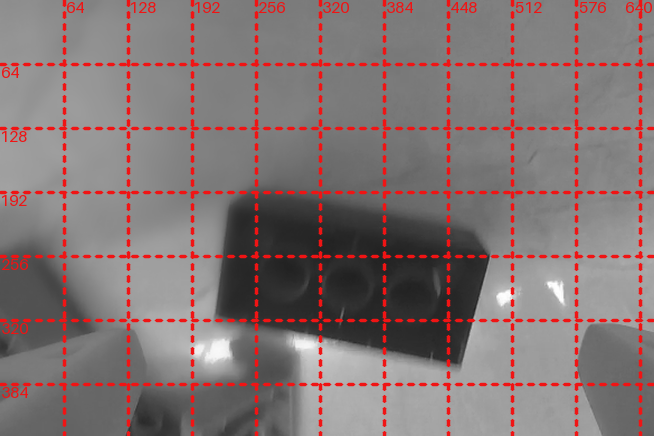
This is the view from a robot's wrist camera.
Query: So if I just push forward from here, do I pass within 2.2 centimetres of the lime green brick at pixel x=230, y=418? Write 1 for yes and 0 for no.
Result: 0
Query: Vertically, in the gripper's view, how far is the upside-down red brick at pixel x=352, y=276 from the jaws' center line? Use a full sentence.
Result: The vertical component of the upside-down red brick at pixel x=352, y=276's offset from the gripper axis, in the wrist image, is 0.3 centimetres up.
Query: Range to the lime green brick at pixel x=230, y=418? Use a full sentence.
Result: The lime green brick at pixel x=230, y=418 lies at roughly 11.7 centimetres from the camera.
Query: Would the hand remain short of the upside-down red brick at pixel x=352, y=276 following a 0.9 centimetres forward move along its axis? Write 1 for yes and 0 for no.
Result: 1
